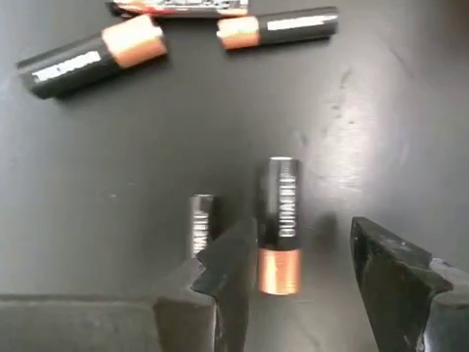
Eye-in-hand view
Imagine arms parked at each side of the frame. Which arm, right or left, would need to stretch less to reach the dark battery located at <64, 68>? Left
After rotating the image 180 degrees, would the copper-ended battery located at <279, 184> be shown higher than the dark battery located at <64, 68>? Yes
Scanning the image column by column from left to right, which do you reach first, the dark battery located at <64, 68> or the copper-ended battery located at <279, 184>? The dark battery
